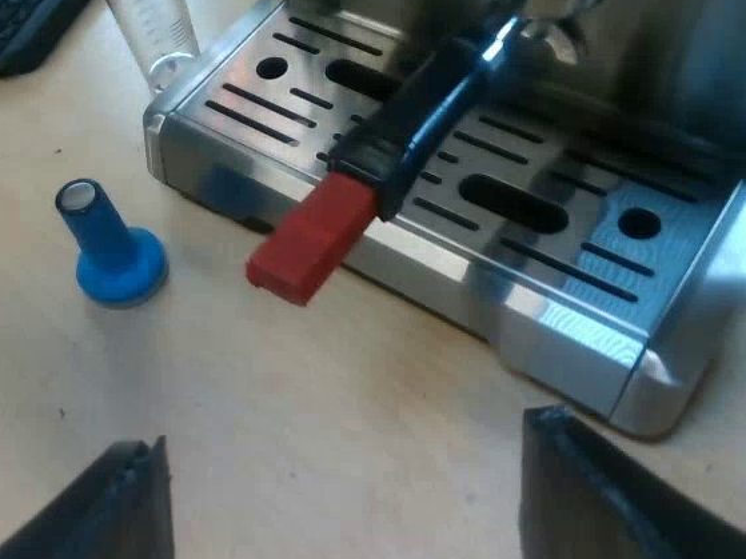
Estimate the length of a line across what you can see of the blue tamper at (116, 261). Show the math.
True size ≈ 7.3 cm
Edge pixels: (55, 204), (152, 294)
Apparent size = √((152 − 55)² + (294 − 204)²) = 132 px
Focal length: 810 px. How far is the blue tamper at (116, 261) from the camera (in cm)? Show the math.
Distance from the camera = focal length × true size / apparent size = 810 × 7.3 / 132 = 44.8 cm
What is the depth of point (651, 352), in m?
0.346
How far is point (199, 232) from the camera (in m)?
0.485
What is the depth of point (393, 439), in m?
0.400
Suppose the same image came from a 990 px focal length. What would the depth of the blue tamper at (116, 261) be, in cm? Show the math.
Distance from the camera = focal length × true size / apparent size = 990 × 7.3 / 132 = 54.8 cm
